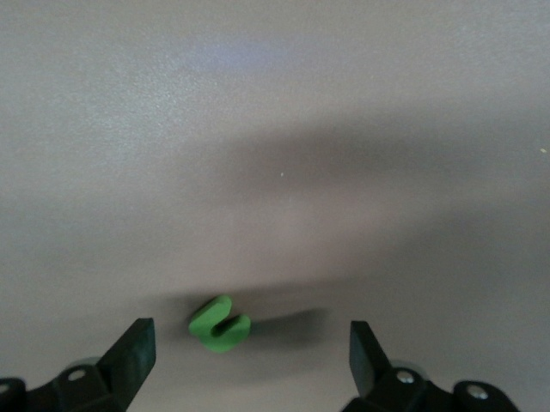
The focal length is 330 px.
larger camera distance the surface at x=172, y=65 or the surface at x=241, y=289: surface at x=241, y=289
estimated 3D distance, the surface at x=534, y=53 to the surface at x=241, y=289 (inches): 6.6
depth of the surface at x=168, y=45 (inches): 5.6
the surface at x=64, y=81 z-depth (inches): 5.8
true distance the surface at x=172, y=65 to the surface at x=375, y=244 (inches): 4.8
the surface at x=323, y=115 observed depth (inches): 5.8
